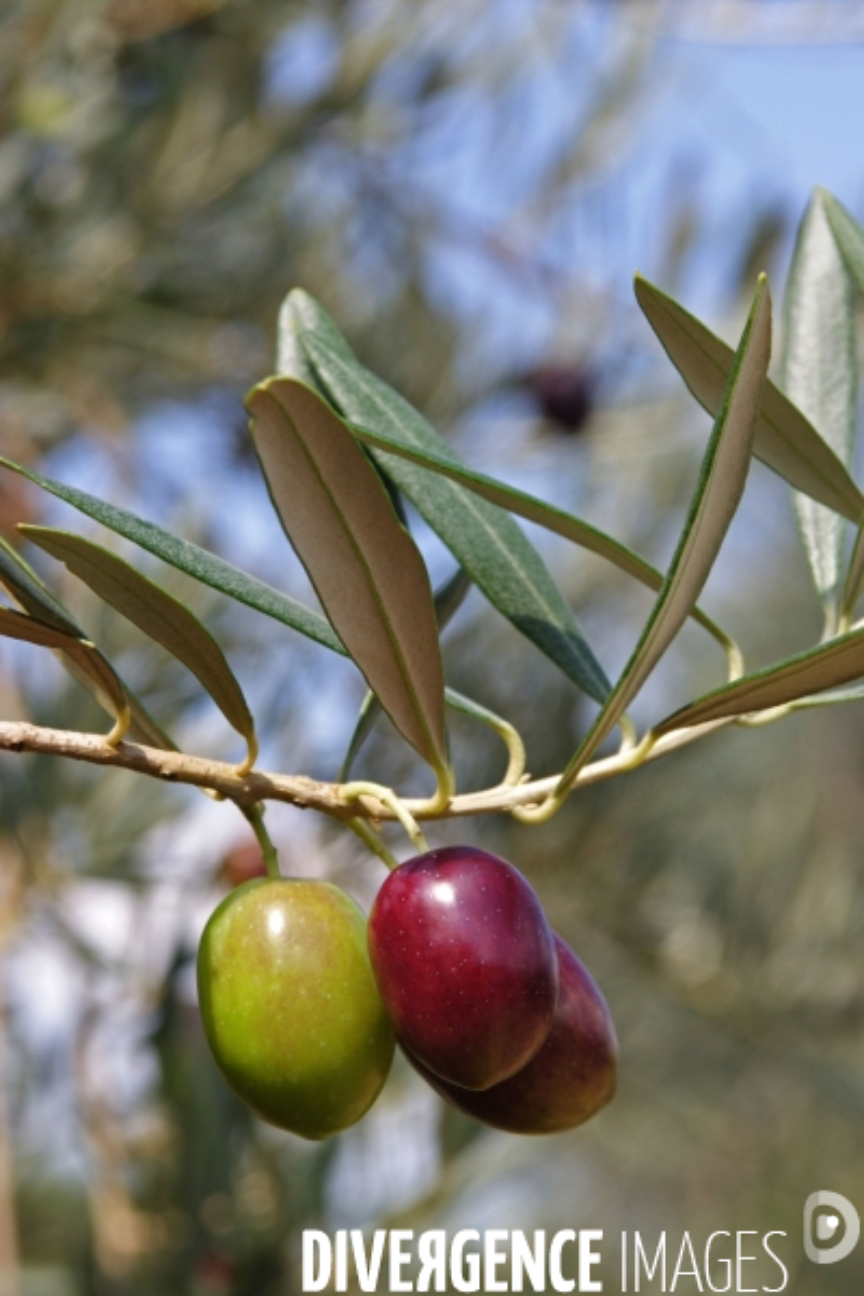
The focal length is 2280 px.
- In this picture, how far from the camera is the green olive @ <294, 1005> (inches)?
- 8.3 inches
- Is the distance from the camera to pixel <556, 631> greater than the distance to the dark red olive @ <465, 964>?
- Yes
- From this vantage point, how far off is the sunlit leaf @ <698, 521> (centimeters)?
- 19.9 centimeters
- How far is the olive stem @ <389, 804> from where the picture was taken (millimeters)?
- 209 millimeters
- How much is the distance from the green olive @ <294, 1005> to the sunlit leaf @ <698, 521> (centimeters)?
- 5.8 centimeters
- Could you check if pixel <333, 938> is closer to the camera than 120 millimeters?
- No
